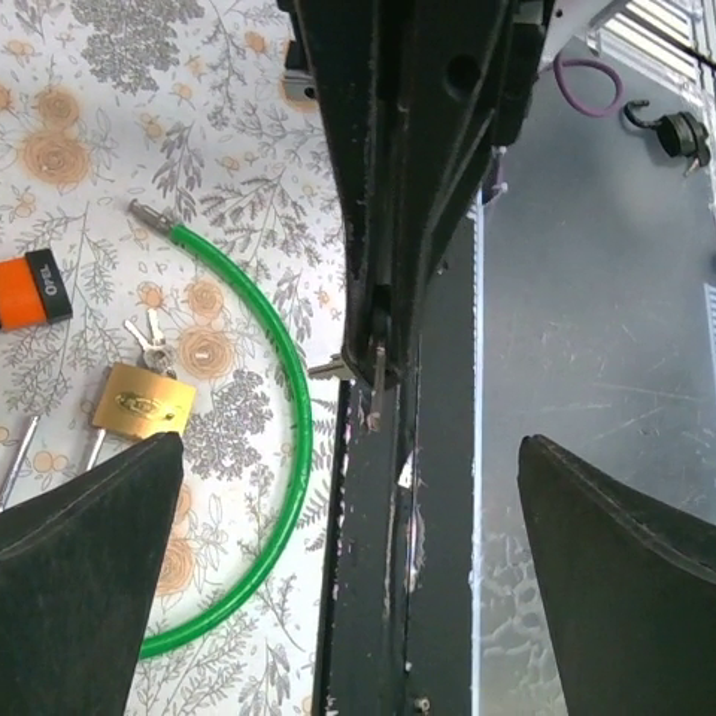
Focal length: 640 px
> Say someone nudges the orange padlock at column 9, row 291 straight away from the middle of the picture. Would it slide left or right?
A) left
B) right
A
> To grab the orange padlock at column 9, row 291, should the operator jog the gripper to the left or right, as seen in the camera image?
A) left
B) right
A
